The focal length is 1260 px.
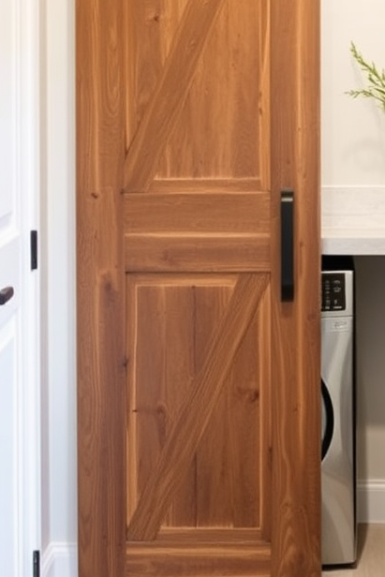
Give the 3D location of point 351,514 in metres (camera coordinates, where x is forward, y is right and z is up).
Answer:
(3.60, 0.45, -0.64)

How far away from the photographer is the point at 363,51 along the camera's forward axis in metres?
3.63

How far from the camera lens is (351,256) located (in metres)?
3.62

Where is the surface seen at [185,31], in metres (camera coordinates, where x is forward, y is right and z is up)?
(3.38, -0.02, 0.69)

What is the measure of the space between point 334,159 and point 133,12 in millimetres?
747

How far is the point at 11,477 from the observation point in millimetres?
2925

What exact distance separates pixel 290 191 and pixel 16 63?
844 mm

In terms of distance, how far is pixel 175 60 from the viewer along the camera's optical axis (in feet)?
11.1

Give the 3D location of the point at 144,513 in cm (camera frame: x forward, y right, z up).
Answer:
(354, -13, -62)

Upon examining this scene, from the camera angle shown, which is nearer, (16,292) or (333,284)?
(16,292)

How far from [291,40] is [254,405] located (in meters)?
1.00

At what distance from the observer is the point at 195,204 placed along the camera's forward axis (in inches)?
135

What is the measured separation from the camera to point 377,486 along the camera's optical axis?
3.89 metres

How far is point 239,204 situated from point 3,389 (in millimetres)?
927

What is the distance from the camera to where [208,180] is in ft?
11.2

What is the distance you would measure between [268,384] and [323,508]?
1.33ft

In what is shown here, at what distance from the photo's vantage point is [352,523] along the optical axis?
11.8ft

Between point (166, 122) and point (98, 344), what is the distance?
64 cm

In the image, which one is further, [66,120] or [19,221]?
[66,120]

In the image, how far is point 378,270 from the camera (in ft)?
12.5

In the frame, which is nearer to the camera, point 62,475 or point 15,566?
point 15,566
